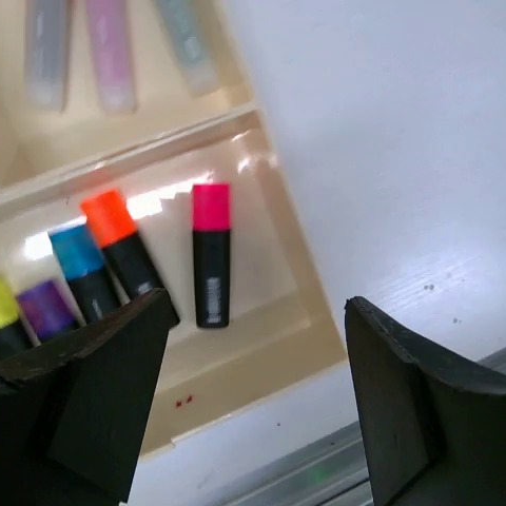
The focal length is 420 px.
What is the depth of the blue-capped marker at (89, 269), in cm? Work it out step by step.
Physical size ≈ 2.5 cm
Opposite edges: (67, 280), (104, 263)
Apparent size = √((104 − 67)² + (280 − 263)²) = 41 px
Depth = focal length × physical size / apparent size = 420 × 2.5 / 41 = 25.6 cm
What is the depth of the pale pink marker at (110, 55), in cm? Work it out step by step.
Physical size ≈ 2.5 cm
Opposite edges: (92, 57), (130, 53)
Apparent size = √((130 − 92)² + (57 − 53)²) = 38 px
Depth = focal length × physical size / apparent size = 420 × 2.5 / 38 = 27.6 cm
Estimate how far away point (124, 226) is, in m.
0.28
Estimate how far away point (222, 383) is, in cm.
29.0
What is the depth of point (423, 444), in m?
0.07
